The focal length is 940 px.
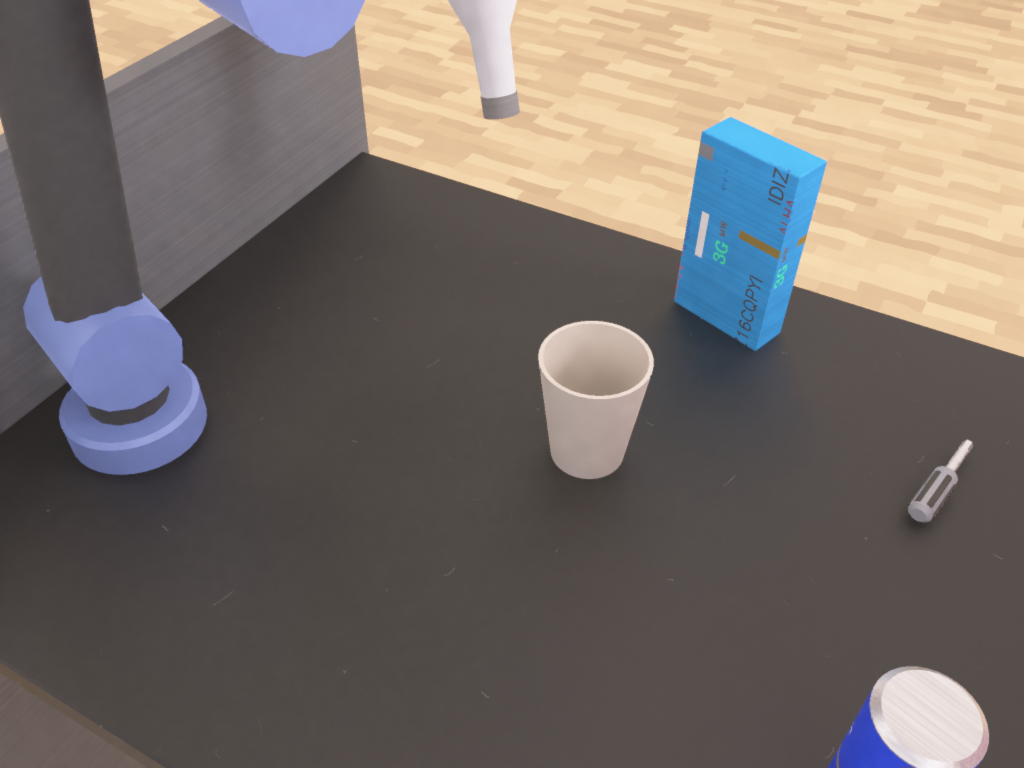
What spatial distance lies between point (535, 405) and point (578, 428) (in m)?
0.107

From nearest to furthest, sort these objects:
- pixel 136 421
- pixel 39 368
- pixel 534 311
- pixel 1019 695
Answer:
pixel 1019 695 < pixel 136 421 < pixel 39 368 < pixel 534 311

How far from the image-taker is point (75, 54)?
52.8 cm

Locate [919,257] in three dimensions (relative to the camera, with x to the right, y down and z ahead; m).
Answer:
(0.994, -0.308, 2.283)

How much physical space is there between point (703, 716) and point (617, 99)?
251.9 cm

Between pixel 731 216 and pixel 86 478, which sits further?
pixel 731 216

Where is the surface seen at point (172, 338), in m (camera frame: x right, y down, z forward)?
(-0.240, -0.032, 0.662)

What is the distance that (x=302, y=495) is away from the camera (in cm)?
69.4

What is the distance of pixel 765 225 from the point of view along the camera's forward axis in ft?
2.414

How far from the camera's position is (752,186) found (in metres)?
0.727

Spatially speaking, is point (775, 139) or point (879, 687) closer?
point (879, 687)

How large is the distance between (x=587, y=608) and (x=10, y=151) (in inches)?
18.13

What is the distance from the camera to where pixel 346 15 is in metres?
0.521

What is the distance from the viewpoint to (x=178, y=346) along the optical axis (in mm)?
669

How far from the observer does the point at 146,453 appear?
2.275 feet

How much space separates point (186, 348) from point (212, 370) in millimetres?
40

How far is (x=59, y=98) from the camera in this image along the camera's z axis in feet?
1.752
